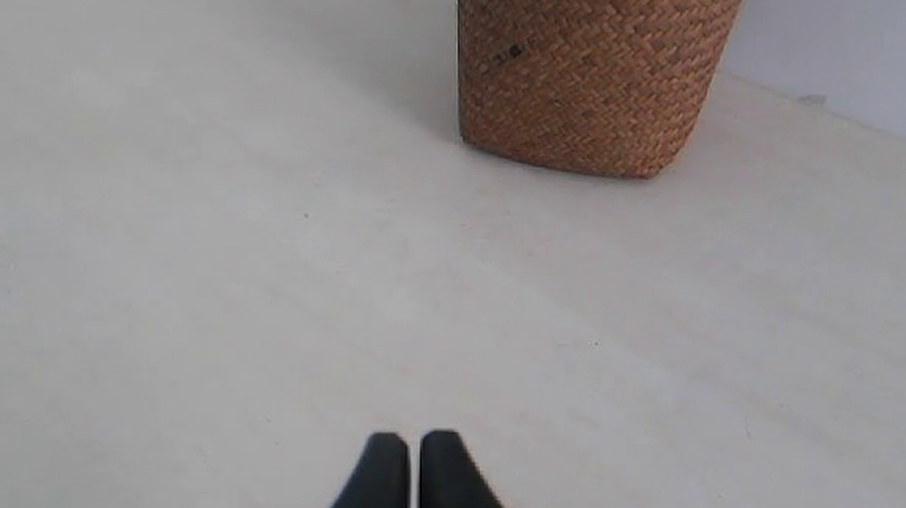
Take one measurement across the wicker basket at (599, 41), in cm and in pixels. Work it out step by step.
Actual size: about 17.6 cm
Edges: (458, 55), (720, 55)
Size in the image = 720 - 458 = 262 px
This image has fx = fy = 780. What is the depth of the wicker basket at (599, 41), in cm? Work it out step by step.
Distance = focal length * actual size / size in the image = 780 * 17.6 / 262 = 52.4 cm
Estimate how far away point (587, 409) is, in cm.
43.0
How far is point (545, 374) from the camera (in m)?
0.447
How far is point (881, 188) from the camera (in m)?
0.561
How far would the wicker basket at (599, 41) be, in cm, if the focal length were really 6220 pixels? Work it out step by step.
Distance = focal length * actual size / size in the image = 6220 * 17.6 / 262 = 417.8 cm
